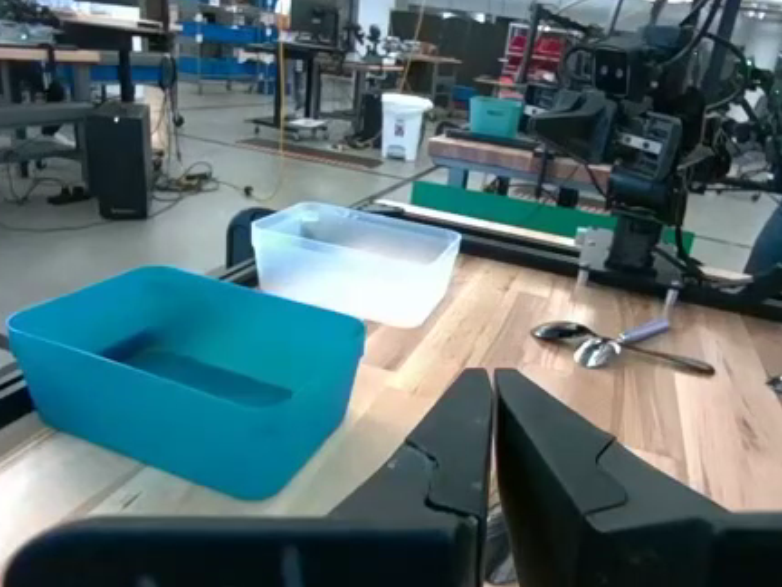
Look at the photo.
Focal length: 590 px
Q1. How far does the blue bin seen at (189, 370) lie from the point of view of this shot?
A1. 17.2 in.

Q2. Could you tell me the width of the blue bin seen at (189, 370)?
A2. 7.8 in.

